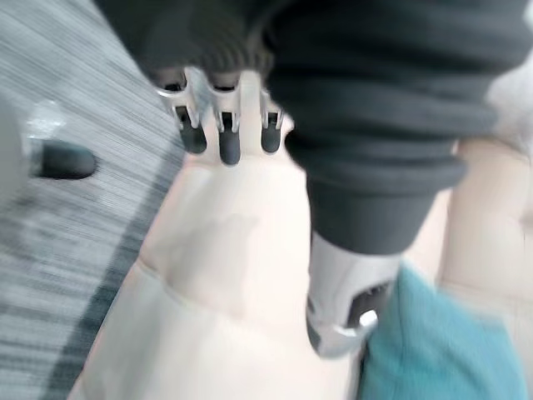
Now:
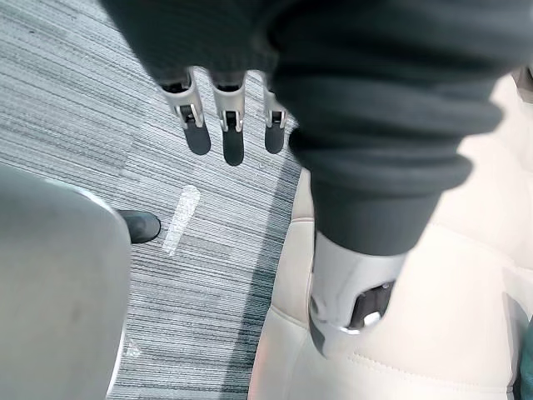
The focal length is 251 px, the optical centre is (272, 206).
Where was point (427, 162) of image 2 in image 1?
on the gripper
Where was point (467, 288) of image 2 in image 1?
hidden
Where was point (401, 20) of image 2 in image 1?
on the gripper
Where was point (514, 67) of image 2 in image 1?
on the gripper
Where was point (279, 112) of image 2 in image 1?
on the gripper
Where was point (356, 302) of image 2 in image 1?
on the gripper
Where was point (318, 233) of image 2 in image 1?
on the gripper
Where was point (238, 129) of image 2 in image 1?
on the gripper
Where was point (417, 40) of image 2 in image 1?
on the gripper
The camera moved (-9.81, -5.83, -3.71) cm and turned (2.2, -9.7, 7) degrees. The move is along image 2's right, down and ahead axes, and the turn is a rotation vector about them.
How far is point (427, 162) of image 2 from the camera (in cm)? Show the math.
Same point in image 1: it moves with the camera, so can't triangulate
Depth by eye: about 5.5 cm
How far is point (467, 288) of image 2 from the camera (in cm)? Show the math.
Same point in image 1: hidden, so can't triangulate
Depth by eye: about 35.1 cm
